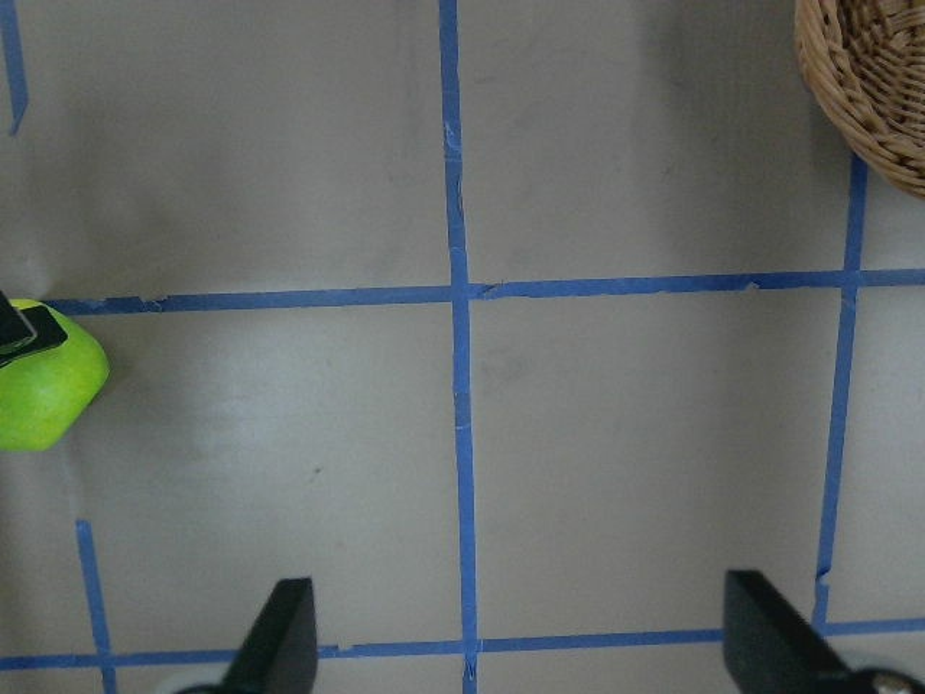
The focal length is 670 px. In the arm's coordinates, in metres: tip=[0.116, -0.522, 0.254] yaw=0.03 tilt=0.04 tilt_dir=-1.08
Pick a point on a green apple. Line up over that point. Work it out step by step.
Green apple: at (49, 386)
Where the gripper would land: (478, 380)
Offset right in the picture ≈ -0.226 m
Offset up in the picture ≈ 0.015 m
Picture right, in the arm's axes = (cos(yaw), sin(yaw)) = (cos(0.03), sin(0.03)) = (1.000, 0.030)
Picture up, in the arm's axes = (-sin(yaw), cos(yaw)) = (-0.030, 1.000)
Move = offset right × picture right + offset up × picture up = -0.226 × (1.000, 0.030) + 0.015 × (-0.030, 1.000) = (-0.226, 0.008) m
Target = tip + move = (0.116, -0.522) + (-0.226, 0.008) = (-0.110, -0.514) m
Length of the move = √((-0.226)² + 0.008²) = 0.226 m
Lined up before moving (within 0.02 m)? 0.226 ≥ 0.02, so no
